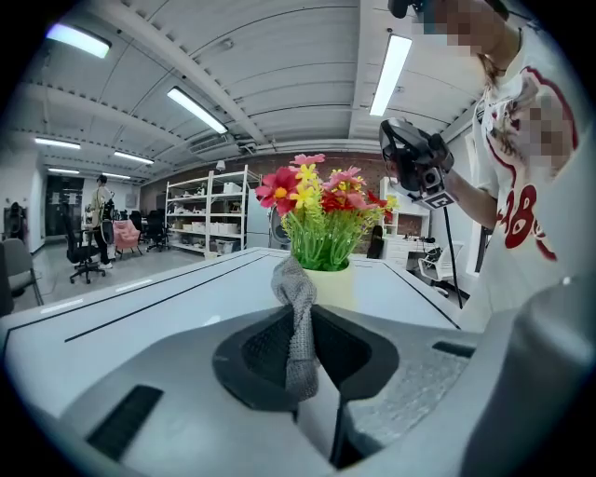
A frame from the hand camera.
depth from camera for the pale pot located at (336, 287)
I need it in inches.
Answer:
5.4
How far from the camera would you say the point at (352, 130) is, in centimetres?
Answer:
221.7
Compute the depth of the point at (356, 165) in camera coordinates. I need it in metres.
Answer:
2.733
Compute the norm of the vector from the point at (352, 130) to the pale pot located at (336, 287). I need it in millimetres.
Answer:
3087
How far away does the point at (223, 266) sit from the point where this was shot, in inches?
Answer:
14.1
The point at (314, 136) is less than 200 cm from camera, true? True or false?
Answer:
False.
